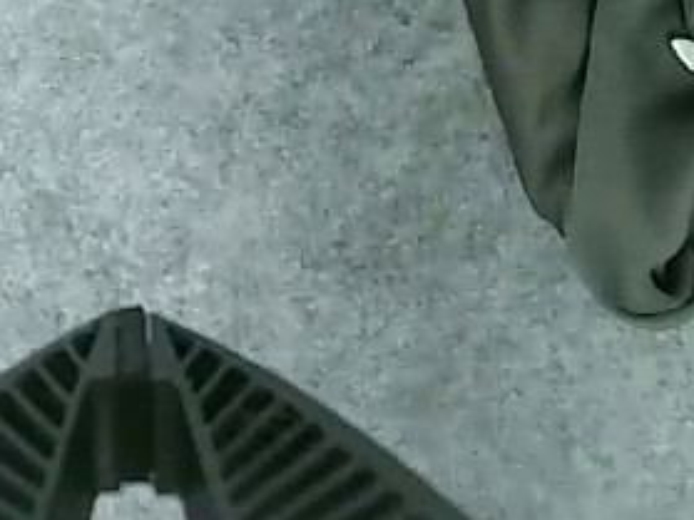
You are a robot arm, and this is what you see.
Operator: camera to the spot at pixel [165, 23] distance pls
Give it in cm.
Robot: 31.3cm.
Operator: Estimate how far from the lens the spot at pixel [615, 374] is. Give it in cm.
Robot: 30.7cm.
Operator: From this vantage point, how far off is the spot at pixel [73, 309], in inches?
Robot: 12.1in.
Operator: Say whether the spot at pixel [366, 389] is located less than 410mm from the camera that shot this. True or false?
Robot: True.
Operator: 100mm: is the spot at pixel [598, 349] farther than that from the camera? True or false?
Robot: True.
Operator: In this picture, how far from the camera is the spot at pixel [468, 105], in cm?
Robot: 31.0cm.
